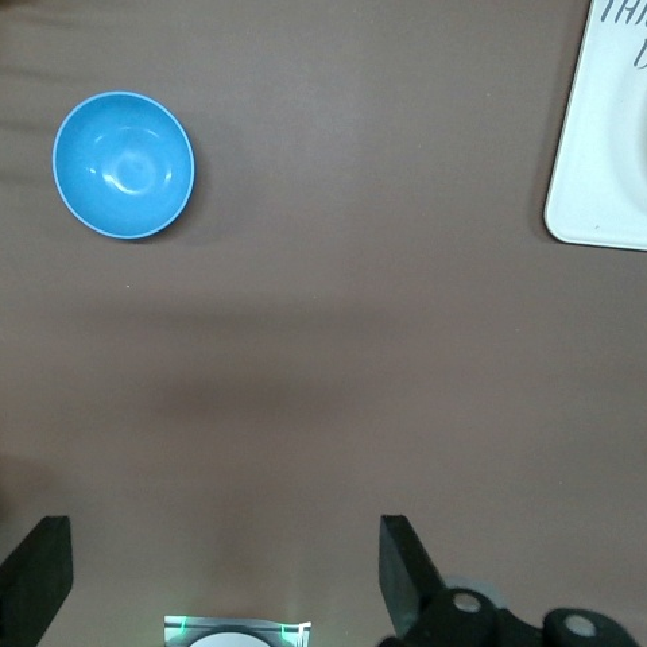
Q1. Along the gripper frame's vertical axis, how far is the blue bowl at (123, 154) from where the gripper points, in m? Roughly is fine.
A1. Up: 0.21 m

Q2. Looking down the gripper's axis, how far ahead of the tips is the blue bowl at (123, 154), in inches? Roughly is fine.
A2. 15 in

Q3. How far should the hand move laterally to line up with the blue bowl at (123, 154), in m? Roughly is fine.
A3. Left: 0.13 m

